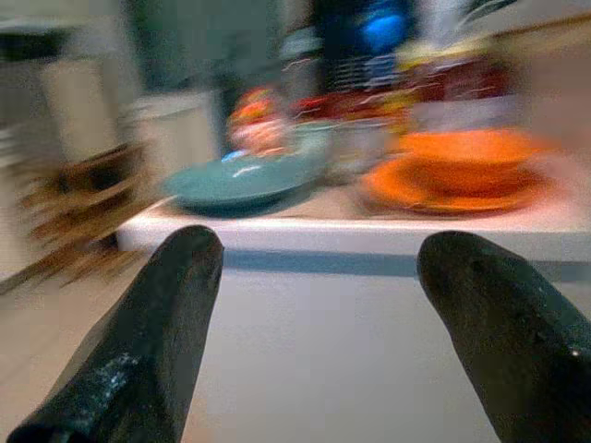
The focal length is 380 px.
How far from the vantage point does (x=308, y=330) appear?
0.49 metres

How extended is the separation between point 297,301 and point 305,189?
0.16m

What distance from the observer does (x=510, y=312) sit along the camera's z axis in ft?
0.22

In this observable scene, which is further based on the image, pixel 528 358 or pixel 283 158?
pixel 283 158

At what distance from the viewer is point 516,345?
0.07 m

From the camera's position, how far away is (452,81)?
0.63 metres

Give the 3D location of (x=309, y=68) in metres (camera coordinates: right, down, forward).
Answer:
(0.033, -0.336, 0.844)

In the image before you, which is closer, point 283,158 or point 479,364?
point 479,364

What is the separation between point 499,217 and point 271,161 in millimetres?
340

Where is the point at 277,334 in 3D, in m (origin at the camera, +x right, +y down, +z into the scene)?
(-0.024, 0.156, 0.503)

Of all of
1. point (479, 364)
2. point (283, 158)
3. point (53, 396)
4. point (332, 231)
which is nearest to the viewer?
point (53, 396)

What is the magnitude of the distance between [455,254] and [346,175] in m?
0.50

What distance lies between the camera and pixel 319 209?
1.529ft

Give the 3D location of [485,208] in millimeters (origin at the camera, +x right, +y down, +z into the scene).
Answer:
(206, -11, 405)

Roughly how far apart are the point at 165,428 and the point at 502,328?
0.203ft

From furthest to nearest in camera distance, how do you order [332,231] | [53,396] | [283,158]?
[283,158]
[332,231]
[53,396]

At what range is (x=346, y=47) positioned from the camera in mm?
857

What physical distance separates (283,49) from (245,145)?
247mm

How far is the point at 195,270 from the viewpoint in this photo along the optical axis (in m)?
0.08

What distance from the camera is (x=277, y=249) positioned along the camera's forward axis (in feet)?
1.42

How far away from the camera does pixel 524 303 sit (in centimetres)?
6.6

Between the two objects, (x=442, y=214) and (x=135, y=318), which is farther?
(x=442, y=214)

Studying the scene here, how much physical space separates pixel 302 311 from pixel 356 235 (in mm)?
137
